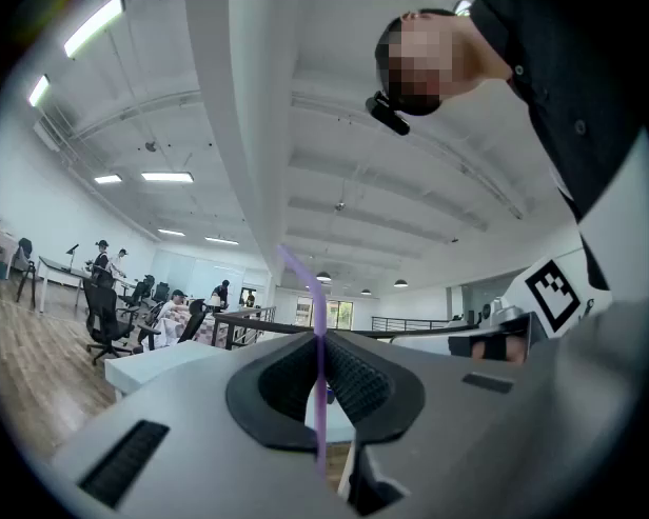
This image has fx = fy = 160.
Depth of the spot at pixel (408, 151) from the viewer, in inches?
85.9 inches
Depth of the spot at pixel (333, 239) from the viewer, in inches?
220.2 inches
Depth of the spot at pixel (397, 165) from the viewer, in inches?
99.8 inches
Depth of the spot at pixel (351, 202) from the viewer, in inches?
153.2 inches
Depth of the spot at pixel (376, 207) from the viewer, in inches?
159.8 inches
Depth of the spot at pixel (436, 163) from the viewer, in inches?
89.5 inches
